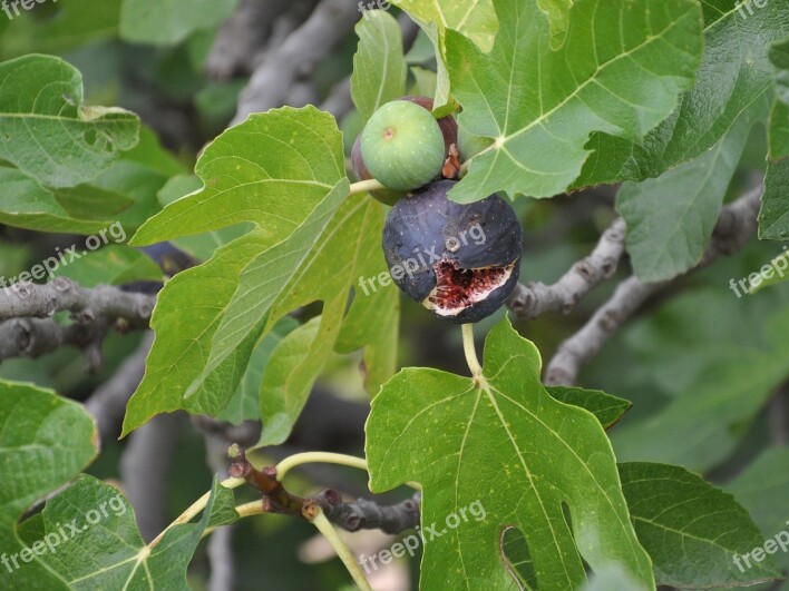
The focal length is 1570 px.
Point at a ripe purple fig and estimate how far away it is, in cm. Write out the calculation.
Location: (454, 252)
Edges: (390, 213), (513, 288)
Apparent size = √((513 - 390)² + (288 - 213)²) = 144 px
Physical size ≈ 4.9 cm
Depth = focal length × physical size / apparent size = 1570 × 4.9 / 144 = 53.4 cm
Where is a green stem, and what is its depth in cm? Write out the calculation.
Location: (196, 509)
Edges: (148, 544), (243, 479)
Apparent size = √((243 - 148)² + (544 - 479)²) = 115 px
Physical size ≈ 4.2 cm
Depth = focal length × physical size / apparent size = 1570 × 4.2 / 115 = 57.3 cm
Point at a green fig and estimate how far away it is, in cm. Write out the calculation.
Location: (402, 146)
Edges: (392, 101), (412, 188)
Apparent size = √((412 - 392)² + (188 - 101)²) = 89 px
Physical size ≈ 3.1 cm
Depth = focal length × physical size / apparent size = 1570 × 3.1 / 89 = 54.7 cm
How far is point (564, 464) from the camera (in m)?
0.54
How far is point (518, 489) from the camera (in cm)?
55.4
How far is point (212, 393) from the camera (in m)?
0.57
